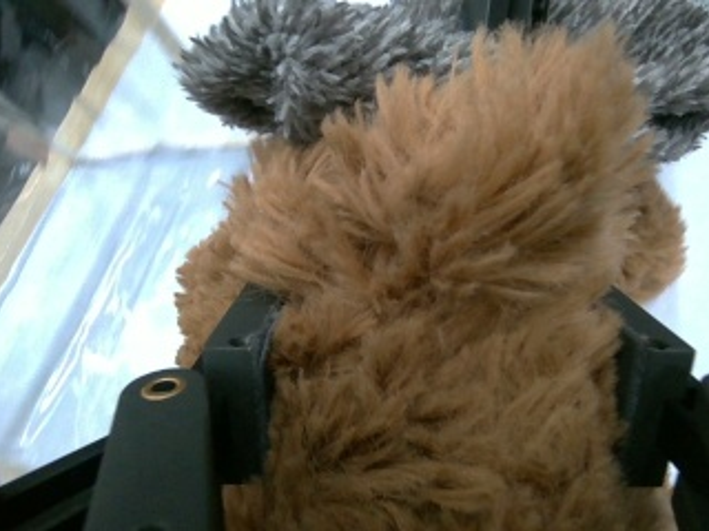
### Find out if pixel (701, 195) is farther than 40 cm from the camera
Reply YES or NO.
NO.

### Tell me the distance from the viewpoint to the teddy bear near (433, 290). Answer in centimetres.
8.0

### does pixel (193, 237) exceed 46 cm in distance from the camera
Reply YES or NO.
NO.

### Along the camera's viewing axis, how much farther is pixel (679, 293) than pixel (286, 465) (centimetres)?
10.6

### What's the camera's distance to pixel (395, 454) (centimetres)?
7.5

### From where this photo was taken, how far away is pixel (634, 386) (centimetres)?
7.1

